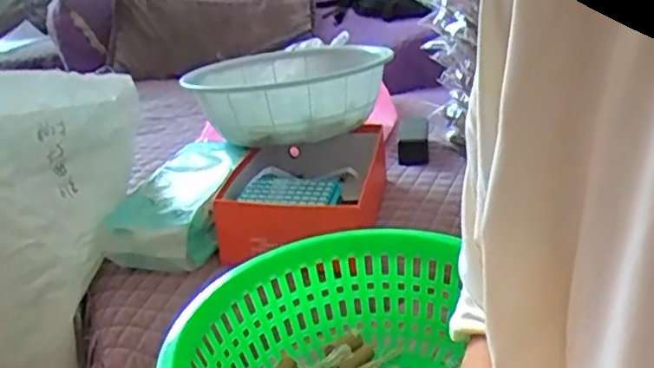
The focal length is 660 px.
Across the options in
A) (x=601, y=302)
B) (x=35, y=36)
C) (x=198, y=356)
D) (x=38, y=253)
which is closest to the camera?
(x=601, y=302)

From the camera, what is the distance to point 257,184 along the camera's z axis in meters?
0.856

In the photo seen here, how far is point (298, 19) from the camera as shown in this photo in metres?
1.912

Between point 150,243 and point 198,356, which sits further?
point 150,243

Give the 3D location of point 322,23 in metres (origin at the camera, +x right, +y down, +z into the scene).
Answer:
(-0.013, -0.450, 1.845)

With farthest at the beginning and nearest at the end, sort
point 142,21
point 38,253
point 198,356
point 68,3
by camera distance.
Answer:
point 142,21
point 68,3
point 38,253
point 198,356

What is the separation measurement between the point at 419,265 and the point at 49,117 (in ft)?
1.567

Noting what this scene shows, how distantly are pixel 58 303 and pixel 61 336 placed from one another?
46 mm

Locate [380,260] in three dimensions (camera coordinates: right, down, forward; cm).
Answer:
(5.5, 7.9, 67.3)

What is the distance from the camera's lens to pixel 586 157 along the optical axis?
0.847 feet

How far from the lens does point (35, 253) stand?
786 mm

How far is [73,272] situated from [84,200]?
9.5cm

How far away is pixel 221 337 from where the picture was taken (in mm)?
607

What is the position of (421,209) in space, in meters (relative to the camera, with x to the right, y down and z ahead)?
(0.139, 0.038, 0.971)

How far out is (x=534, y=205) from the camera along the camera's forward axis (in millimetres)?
276

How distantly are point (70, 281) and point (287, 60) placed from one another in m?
0.540

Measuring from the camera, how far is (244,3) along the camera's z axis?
1843 millimetres

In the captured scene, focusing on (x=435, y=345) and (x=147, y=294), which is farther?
(x=147, y=294)

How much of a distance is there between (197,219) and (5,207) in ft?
0.723

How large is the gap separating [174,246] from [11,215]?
0.189 m

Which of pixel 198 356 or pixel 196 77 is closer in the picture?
pixel 198 356

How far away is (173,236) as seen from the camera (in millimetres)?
820

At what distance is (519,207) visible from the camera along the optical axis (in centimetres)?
27.7
